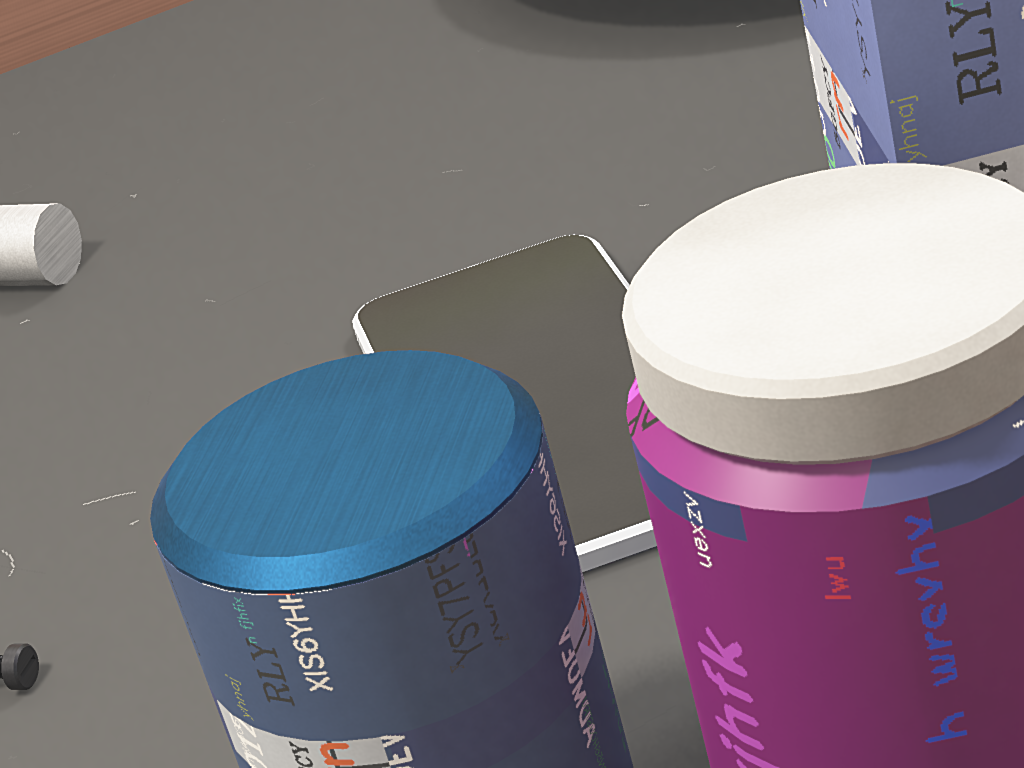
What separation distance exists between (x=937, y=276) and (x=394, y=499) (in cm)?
10.8

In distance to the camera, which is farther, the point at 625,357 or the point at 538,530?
the point at 625,357

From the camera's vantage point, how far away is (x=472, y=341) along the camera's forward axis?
26.01 inches

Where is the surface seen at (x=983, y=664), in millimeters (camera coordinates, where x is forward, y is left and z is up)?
(358, -72, -43)

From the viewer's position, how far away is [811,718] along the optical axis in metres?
0.367

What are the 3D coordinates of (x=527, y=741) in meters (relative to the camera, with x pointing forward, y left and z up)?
(0.427, -0.003, -0.065)

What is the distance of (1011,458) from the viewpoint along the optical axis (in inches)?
13.52

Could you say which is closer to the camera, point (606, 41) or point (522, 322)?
point (522, 322)

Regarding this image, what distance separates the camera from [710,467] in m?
0.354

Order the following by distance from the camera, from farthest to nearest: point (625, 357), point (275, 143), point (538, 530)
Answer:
point (275, 143), point (625, 357), point (538, 530)

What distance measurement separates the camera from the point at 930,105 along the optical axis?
403 millimetres

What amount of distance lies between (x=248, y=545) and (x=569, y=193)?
0.355 metres

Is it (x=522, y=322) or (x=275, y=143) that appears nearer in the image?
(x=522, y=322)

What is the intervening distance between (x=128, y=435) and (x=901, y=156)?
0.328 metres

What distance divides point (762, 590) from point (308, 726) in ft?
0.328

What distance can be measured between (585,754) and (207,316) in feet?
1.055

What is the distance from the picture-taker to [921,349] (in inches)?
13.27

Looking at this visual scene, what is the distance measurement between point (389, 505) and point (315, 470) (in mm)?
22

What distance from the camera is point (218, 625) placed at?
1.358ft

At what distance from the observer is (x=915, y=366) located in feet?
1.099

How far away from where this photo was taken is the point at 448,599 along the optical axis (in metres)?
0.405

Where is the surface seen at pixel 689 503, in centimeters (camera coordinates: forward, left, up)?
(35.8, -2.7, -1.8)

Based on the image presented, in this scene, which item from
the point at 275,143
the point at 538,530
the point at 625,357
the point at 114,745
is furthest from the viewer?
the point at 275,143
